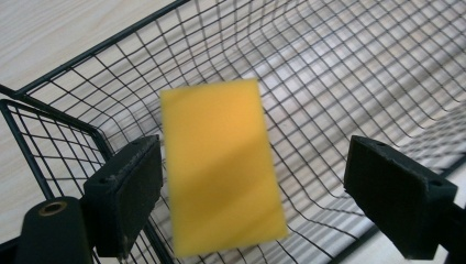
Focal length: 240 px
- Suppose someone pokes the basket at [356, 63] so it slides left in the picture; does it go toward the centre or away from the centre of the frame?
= toward the centre
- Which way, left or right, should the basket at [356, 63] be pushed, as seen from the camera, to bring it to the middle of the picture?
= left
